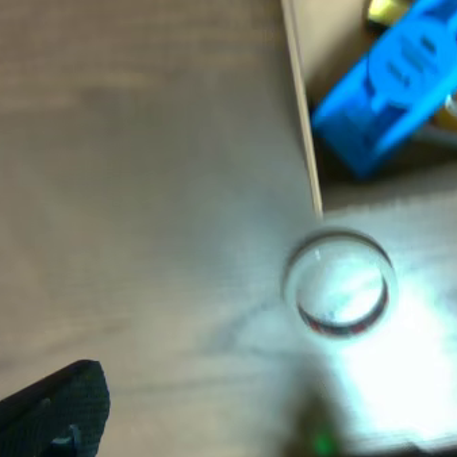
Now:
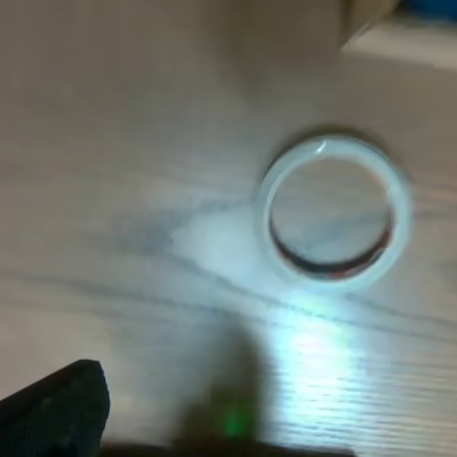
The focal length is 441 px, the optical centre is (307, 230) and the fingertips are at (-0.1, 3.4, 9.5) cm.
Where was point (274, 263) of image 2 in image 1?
[311, 335]
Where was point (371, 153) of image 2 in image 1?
[353, 244]
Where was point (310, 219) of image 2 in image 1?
[328, 297]
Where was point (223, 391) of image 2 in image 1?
[307, 426]
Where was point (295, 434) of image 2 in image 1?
[369, 442]
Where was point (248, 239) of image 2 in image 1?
[288, 323]
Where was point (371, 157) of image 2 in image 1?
[355, 247]
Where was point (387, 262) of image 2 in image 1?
[392, 311]
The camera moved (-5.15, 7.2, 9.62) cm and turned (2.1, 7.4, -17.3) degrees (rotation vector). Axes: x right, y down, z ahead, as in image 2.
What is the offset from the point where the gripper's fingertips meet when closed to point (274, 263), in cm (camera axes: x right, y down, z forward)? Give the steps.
In image 1: (311, 335)
Lens distortion: small
Corrected for the turn = (311, 335) rotated by (-2.1, -7.4, 17.3) degrees = (220, 341)
Disparity in y = 341 - 263 = 78 px
Pixels from centre = 341 - 230 = 111 px
Depth = (focal length · move down - pixels from centre · move ahead) / disparity = (441 · 7.2 - 111 · 9.62) / 78 = (3175.2 - 1067.82) / 78 = 2107.38 / 78 = 27.0 cm
Right of the camera = (x - centre x) · depth / focal length = (274 - 307) · 27.0 / 441 = -2.0 cm
Down from the camera = (y - centre y) · depth / focal length = (263 - 230) · 27.0 / 441 = 2.0 cm
Offset = (right, down, depth) - fingertips = (-2.0, 2.0, 27.0) - (-0.1, 3.4, 9.5) = (-1.9, -1.4, 17.5) cm
Between the fingers? no
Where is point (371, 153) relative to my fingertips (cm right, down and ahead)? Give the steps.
In image 1: (353, 244)
Lens distortion: small
Corrected for the turn = (353, 244) rotated by (-2.1, -7.4, 17.3) degrees = (288, 264)
Disparity in y = 264 - 153 = 111 px
Pixels from centre = 264 - 230 = 34 px
Depth = (focal length · move down - pixels from centre · move ahead) / disparity = (441 · 7.2 - 34 · 9.62) / 111 = (3175.2 - 327.08) / 111 = 2848.12 / 111 = 25.7 cm
Right of the camera = (x - centre x) · depth / focal length = (371 - 307) · 25.7 / 441 = 3.7 cm
Down from the camera = (y - centre y) · depth / focal length = (153 - 230) · 25.7 / 441 = -4.5 cm
Offset = (right, down, depth) - fingertips = (3.7, -4.5, 25.7) - (-0.1, 3.4, 9.5) = (3.8, -7.9, 16.2) cm
Between the fingers? no
